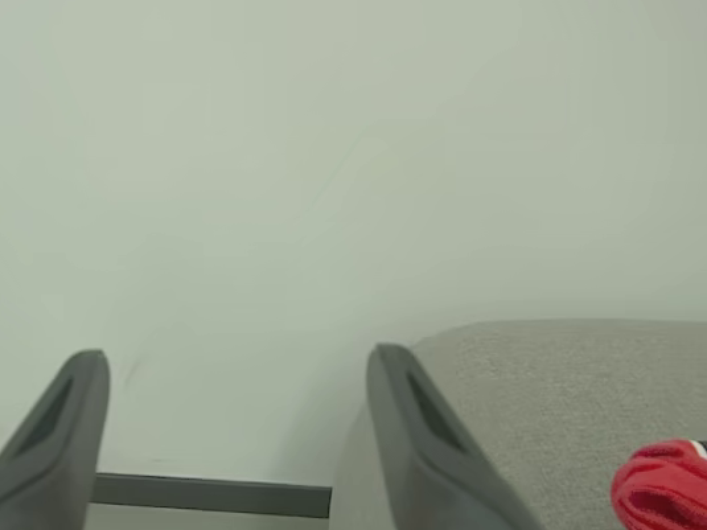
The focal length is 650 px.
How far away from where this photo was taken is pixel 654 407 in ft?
1.173

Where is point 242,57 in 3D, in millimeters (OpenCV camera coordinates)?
(-77, -144, 472)

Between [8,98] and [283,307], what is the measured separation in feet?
0.905

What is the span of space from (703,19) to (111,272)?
45.2cm

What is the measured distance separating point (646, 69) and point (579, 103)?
43mm

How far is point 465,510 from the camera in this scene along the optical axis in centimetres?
7.7

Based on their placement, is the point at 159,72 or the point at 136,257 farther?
the point at 136,257

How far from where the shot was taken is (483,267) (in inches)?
22.09

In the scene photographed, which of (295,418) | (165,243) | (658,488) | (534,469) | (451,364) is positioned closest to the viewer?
(658,488)

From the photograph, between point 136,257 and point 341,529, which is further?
point 136,257

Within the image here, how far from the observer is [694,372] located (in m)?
0.391

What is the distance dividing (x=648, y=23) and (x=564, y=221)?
139mm

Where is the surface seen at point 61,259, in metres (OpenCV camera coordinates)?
(-0.247, -0.007, 0.532)

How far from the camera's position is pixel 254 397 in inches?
24.08

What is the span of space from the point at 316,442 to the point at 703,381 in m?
0.355

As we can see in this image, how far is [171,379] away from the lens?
597 mm

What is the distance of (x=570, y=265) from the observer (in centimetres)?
56.5

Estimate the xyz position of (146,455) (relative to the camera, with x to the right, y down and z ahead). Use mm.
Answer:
(-210, 197, 641)

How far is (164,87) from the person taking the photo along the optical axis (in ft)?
1.561

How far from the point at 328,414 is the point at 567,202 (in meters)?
0.270

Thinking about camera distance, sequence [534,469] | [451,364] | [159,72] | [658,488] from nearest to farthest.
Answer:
1. [658,488]
2. [534,469]
3. [451,364]
4. [159,72]

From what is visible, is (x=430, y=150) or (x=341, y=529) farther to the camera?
(x=430, y=150)

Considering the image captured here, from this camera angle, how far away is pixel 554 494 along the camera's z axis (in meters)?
0.305
